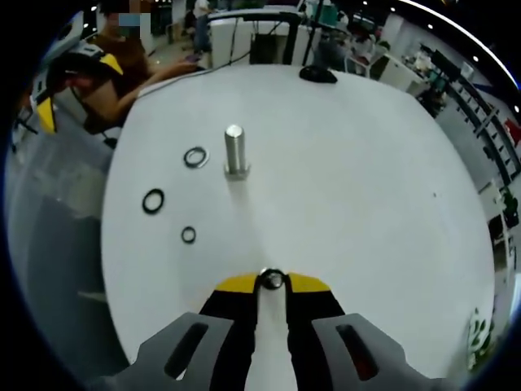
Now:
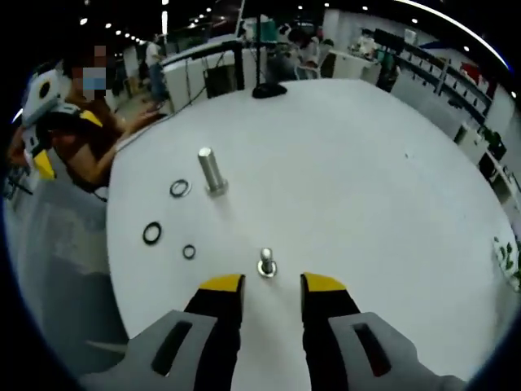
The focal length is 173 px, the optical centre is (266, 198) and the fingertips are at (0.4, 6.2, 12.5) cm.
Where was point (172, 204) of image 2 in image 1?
[183, 173]
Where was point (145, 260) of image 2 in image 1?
[140, 230]
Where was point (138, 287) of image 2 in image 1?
[127, 257]
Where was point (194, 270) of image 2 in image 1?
[191, 258]
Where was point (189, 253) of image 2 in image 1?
[188, 236]
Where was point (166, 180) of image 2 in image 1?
[182, 144]
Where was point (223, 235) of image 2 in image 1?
[231, 227]
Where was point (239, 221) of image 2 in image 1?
[251, 214]
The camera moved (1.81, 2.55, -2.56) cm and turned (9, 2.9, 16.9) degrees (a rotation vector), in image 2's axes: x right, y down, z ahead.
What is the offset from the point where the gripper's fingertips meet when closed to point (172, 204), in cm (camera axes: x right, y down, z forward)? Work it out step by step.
In image 1: (183, 173)
Lens distortion: noticeable, but triangulation still works here
Without the rotation = (183, 173) rotated by (-9, -2.9, -16.9) degrees = (172, 227)
Parallax in y = 227 - 204 = 23 px
Pixels from centre = 227 - 198 = 29 px
Depth = (focal length · move down - pixels from centre · move ahead) / parallax = (173 · 2.55 - 29 · (-2.56)) / 23 = (441.15 - (-74.24)) / 23 = 515.39 / 23 = 22.4 cm
Right of the camera ≈ -13.6 cm
Down from the camera ≈ 0.7 cm
From the fingertips = (right, down, depth) - fingertips = (-13.6, 0.7, 22.4) - (0.4, 6.2, 12.5) = (-14.0, -5.5, 9.9) cm
Is that point where the fingertips would close? no
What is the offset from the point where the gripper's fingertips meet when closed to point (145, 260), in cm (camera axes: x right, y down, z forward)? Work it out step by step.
In image 1: (140, 230)
Lens distortion: noticeable, but triangulation still works here
Without the rotation = (140, 230) rotated by (-9, -2.9, -16.9) degrees = (138, 302)
Parallax in y = 302 - 260 = 42 px
Pixels from centre = 302 - 198 = 104 px
Depth = (focal length · move down - pixels from centre · move ahead) / parallax = (173 · 2.55 - 104 · (-2.56)) / 42 = (441.15 - (-266.24)) / 42 = 707.39 / 42 = 16.8 cm
Right of the camera ≈ -15.2 cm
Down from the camera ≈ 7.7 cm
From the fingertips = (right, down, depth) - fingertips = (-15.2, 7.7, 16.8) - (0.4, 6.2, 12.5) = (-15.6, 1.5, 4.3) cm
Is that point where the fingertips would close? no
